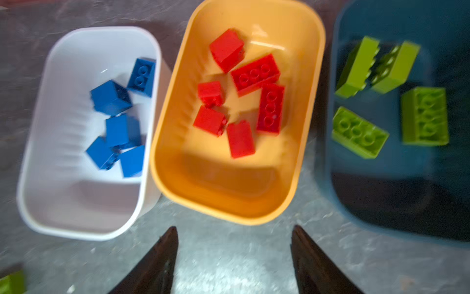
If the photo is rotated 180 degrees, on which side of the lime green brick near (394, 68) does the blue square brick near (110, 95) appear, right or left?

right

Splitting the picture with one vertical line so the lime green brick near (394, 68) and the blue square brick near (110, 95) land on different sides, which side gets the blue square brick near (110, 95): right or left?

left

